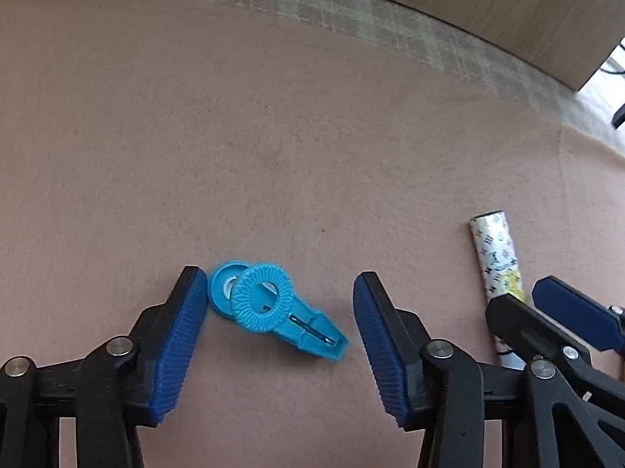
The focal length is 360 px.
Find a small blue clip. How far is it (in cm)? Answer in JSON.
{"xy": [276, 311], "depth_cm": 10.4}
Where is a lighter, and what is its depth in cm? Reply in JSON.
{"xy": [494, 260], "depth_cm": 14.5}
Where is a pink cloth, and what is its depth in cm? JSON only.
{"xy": [160, 145], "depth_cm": 13.9}
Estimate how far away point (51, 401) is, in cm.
6.0
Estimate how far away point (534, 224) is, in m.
0.171
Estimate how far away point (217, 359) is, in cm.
11.4
